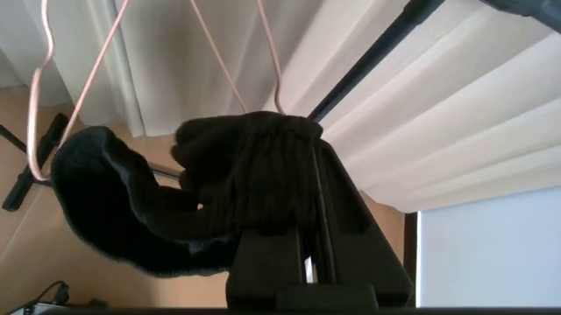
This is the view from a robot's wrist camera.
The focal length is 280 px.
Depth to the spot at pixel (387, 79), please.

66.9 cm

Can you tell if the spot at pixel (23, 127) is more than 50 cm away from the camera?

yes

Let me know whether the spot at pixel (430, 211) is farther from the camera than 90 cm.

yes

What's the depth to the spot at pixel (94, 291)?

102.0 cm

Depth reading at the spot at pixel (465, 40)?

55.9 cm

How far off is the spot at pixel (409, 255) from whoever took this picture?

147.3 cm

